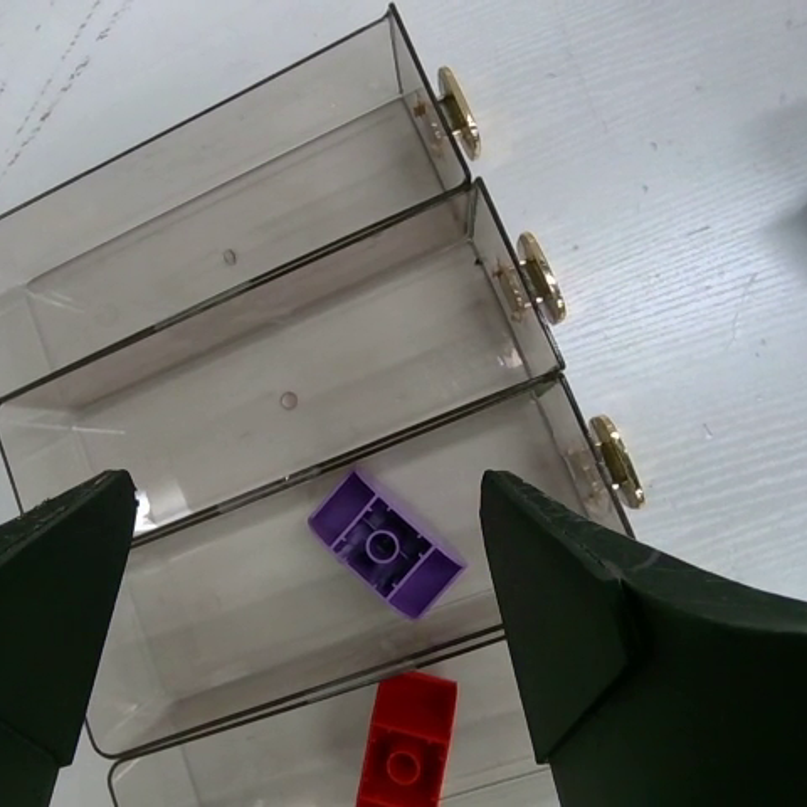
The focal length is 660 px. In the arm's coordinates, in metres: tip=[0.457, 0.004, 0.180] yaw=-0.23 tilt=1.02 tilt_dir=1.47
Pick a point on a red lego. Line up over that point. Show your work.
Red lego: pixel (404, 743)
Going straight down, the gripper lands at: (375, 486)
Error right in the picture ≈ 0.009 m
Error up in the picture ≈ -0.101 m
Picture right, in the arm's axes = (cos(yaw), sin(yaw)) = (cos(-0.23), sin(-0.23)) = (0.974, -0.228)
Picture up, in the arm's axes = (-sin(yaw), cos(yaw)) = (0.228, 0.974)
Move = error right × picture right + error up × picture up = 0.009 × (0.974, -0.228) + (-0.101) × (0.228, 0.974) = (-0.014, -0.100) m
New position = tip + move = (0.457, 0.004) + (-0.014, -0.100) = (0.443, -0.096) m
Length of the move = √((-0.014)² + (-0.100)²) = 0.101 m
Lined up already (within 0.02 m)? 0.101 ≥ 0.02, so no
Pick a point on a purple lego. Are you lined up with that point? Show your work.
Purple lego: pixel (387, 543)
Going straight down, the gripper lands at: (375, 486)
Error right in the picture ≈ 0.003 m
Error up in the picture ≈ -0.023 m
Picture right, in the arm's axes = (cos(yaw), sin(yaw)) = (cos(-0.23), sin(-0.23)) = (0.974, -0.228)
Picture up, in the arm's axes = (-sin(yaw), cos(yaw)) = (0.228, 0.974)
Move = error right × picture right + error up × picture up = 0.003 × (0.974, -0.228) + (-0.023) × (0.228, 0.974) = (-0.002, -0.023) m
New position = tip + move = (0.457, 0.004) + (-0.002, -0.023) = (0.455, -0.019) m
Length of the move = √((-0.002)² + (-0.023)²) = 0.023 m
Lined up (within 0.02 m)? 0.023 ≥ 0.02, so no
